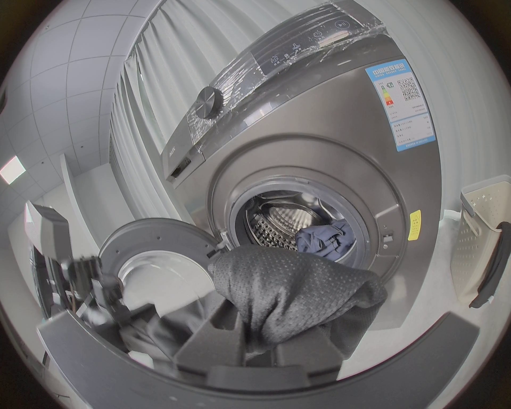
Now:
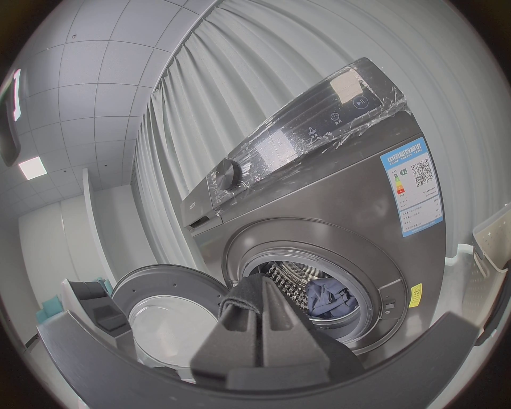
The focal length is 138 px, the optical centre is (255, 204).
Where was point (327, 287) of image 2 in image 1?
[317, 235]
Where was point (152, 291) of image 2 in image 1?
[137, 248]
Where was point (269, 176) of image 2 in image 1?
[253, 93]
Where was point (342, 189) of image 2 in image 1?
[330, 99]
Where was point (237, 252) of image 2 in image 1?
[222, 193]
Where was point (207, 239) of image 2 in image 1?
[190, 186]
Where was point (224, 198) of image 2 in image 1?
[205, 130]
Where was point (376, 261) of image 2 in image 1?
[371, 181]
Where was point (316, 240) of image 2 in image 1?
[306, 160]
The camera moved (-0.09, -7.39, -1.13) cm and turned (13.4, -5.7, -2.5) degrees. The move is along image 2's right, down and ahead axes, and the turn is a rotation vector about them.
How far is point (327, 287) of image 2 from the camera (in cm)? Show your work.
In image 1: (317, 235)
Lens distortion: too large to triangulate
Depth by eye ≈ 39.5 cm
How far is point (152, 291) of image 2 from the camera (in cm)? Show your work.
In image 1: (137, 248)
Lens distortion: too large to triangulate
Depth by eye ≈ 28.7 cm
